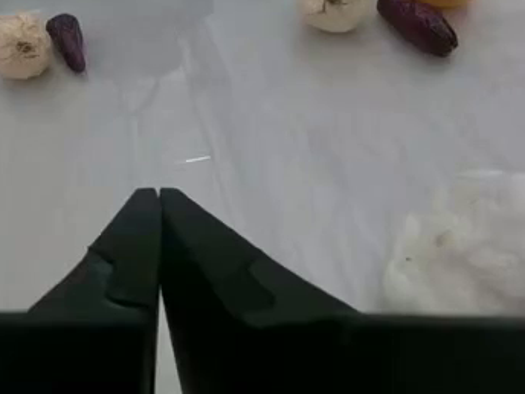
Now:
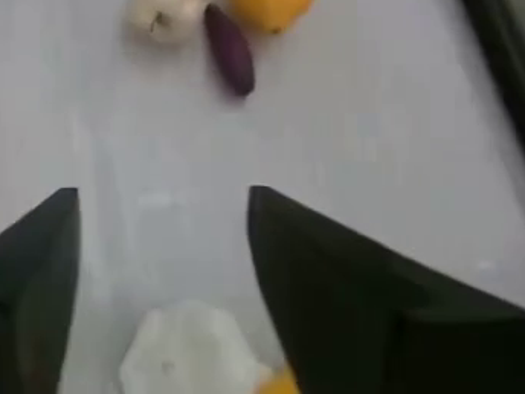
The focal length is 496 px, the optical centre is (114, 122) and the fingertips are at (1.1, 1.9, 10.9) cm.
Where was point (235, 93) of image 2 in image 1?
[435, 56]
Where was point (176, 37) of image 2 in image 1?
[351, 17]
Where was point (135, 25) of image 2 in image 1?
[308, 19]
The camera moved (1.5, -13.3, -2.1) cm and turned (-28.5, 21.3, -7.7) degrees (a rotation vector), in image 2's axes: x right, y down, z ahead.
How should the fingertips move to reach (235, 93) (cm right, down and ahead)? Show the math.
In image 1: (435, 56)
Lens distortion: small
With the camera's turn undone = (435, 56) rotated by (28.5, -21.3, 7.7) degrees = (269, -166)
Parallax in y = -166 - 93 = -259 px
Pixels from centre = -166 - 122 = -288 px
Depth = (focal length × move down - pixels from centre × move ahead) / parallax = (496 × (-13.3) - (-288) × (-2.1)) / (-259) = (-6596.8 - 604.8) / (-259) = -7201.6 / (-259) = 27.8 cm
Right of the camera = (x - centre x) × depth / focal length = (235 - 114) × 27.8 / 496 = 6.8 cm
Down from the camera = (y - centre y) × depth / focal length = (93 - 122) × 27.8 / 496 = -1.6 cm
Offset = (right, down, depth) - fingertips = (6.8, -1.6, 27.8) - (1.1, 1.9, 10.9) = (5.7, -3.5, 16.9) cm
Would the fingertips close on that exact spot? no
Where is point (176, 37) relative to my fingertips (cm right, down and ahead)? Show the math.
In image 1: (351, 17)
Lens distortion: small
With the camera's turn undone = (351, 17) rotated by (28.5, -21.3, 7.7) degrees = (209, -239)
Parallax in y = -239 - 37 = -276 px
Pixels from centre = -239 - 122 = -361 px
Depth = (focal length × move down - pixels from centre × move ahead) / parallax = (496 × (-13.3) - (-361) × (-2.1)) / (-276) = (-6596.8 - 758.1) / (-276) = -7354.9 / (-276) = 26.6 cm
Right of the camera = (x - centre x) × depth / focal length = (176 - 114) × 26.6 / 496 = 3.3 cm
Down from the camera = (y - centre y) × depth / focal length = (37 - 122) × 26.6 / 496 = -4.6 cm
Offset = (right, down, depth) - fingertips = (3.3, -4.6, 26.6) - (1.1, 1.9, 10.9) = (2.2, -6.5, 15.7) cm
Would the fingertips close on that exact spot? no
